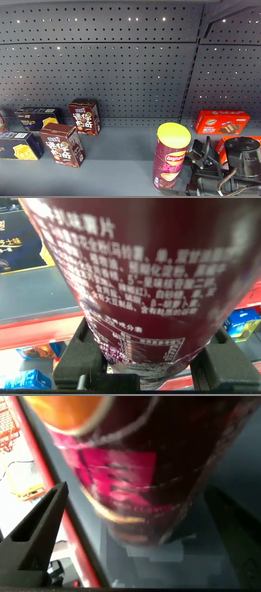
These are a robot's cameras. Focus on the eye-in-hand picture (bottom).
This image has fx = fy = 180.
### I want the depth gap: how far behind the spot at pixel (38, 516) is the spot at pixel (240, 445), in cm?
11.9 centimeters

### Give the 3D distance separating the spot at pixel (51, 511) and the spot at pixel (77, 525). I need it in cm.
9.9 centimeters

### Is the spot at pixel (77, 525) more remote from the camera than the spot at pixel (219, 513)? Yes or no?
Yes

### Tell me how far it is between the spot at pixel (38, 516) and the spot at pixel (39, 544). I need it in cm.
1.6 centimeters

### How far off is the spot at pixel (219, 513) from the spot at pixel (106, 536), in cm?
11.3 centimeters

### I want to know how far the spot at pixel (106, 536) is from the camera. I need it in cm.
18.1 centimeters

